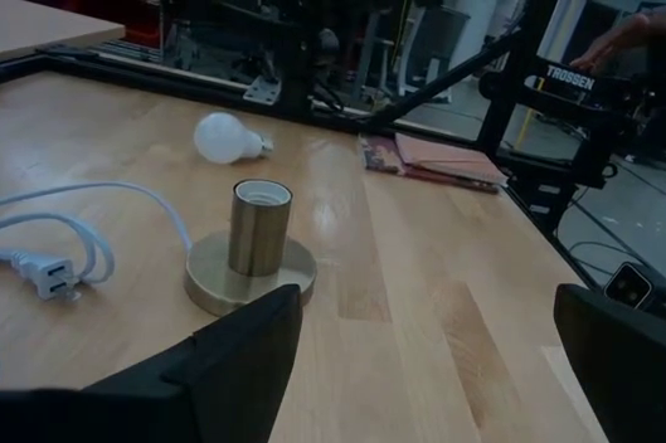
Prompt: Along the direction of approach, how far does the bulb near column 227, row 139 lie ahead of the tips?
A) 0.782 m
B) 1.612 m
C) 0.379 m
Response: C

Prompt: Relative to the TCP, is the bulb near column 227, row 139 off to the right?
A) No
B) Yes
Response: A

